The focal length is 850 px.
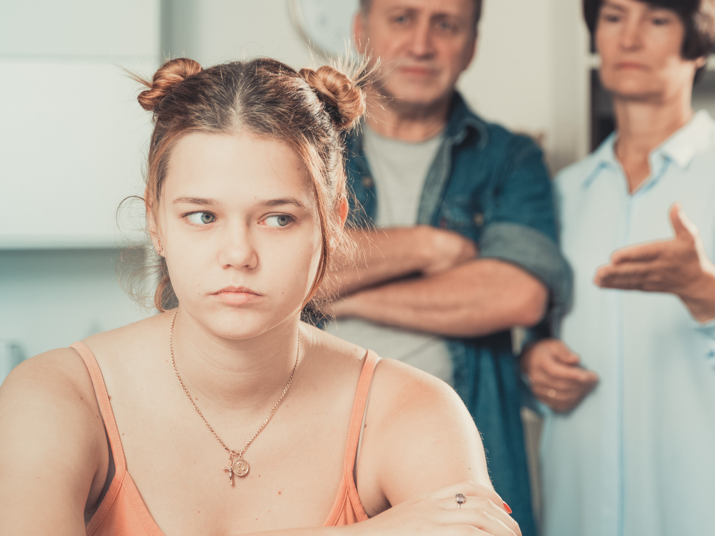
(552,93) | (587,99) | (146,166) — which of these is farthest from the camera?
(552,93)

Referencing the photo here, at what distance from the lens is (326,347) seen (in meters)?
1.09

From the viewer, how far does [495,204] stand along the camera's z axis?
155 centimetres

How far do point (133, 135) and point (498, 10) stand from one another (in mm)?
1152

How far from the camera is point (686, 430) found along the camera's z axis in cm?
151

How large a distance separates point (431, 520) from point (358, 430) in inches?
8.3

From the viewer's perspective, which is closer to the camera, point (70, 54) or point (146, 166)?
point (146, 166)

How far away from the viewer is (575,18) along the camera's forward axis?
2.26 metres

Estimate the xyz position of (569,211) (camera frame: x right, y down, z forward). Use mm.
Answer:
(423, -112, 1691)

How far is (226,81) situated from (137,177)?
1451mm

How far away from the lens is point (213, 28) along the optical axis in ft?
8.49

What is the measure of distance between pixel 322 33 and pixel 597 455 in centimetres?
155

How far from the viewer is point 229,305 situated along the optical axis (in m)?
0.86

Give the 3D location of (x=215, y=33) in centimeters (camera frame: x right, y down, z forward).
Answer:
(-42, -70, 259)

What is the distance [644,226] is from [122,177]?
4.56ft

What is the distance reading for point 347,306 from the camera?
4.76ft

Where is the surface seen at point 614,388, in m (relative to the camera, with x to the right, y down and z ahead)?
(0.48, 0.22, 1.57)

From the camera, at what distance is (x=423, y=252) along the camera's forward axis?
146 cm

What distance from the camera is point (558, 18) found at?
2.48 metres

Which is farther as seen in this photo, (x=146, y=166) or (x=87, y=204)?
(x=87, y=204)

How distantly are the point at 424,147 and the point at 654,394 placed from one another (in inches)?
24.6

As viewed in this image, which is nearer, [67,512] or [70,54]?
[67,512]

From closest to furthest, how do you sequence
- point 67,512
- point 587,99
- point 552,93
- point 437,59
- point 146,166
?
point 67,512
point 146,166
point 437,59
point 587,99
point 552,93
